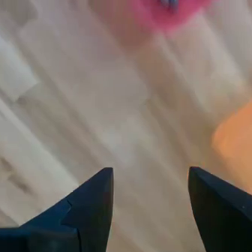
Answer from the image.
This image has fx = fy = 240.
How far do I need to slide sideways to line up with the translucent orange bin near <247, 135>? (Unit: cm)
Just about 12.7cm to the right.
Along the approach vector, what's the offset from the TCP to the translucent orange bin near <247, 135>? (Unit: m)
0.176m from the fingertips.
